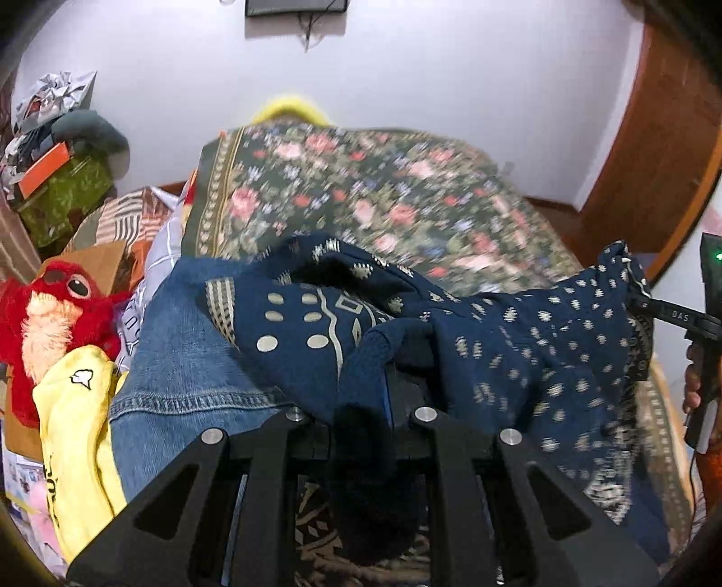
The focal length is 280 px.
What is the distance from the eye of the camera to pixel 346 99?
1.021 meters

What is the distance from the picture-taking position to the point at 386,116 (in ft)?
3.649

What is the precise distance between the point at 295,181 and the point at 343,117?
36.43 inches

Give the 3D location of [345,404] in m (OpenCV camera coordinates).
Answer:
(-0.005, 0.037, 0.085)

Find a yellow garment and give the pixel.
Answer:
(77, 434)

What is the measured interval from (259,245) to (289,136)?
246 millimetres

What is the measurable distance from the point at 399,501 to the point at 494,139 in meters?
1.665

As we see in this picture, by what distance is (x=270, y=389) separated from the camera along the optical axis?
169mm

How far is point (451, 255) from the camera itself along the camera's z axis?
1.252ft

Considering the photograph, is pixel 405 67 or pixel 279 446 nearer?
pixel 279 446

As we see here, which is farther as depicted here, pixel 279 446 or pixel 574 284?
pixel 574 284

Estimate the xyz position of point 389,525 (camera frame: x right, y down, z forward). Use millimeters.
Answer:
(10, 88, 75)

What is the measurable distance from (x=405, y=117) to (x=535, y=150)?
905 millimetres

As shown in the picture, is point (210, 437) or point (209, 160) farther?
point (209, 160)

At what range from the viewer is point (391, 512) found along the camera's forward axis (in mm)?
75

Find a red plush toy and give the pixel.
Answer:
(50, 316)

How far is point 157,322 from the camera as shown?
0.549 ft

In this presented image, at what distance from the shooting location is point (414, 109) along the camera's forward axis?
109.9 cm

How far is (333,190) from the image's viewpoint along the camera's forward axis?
16.67 inches
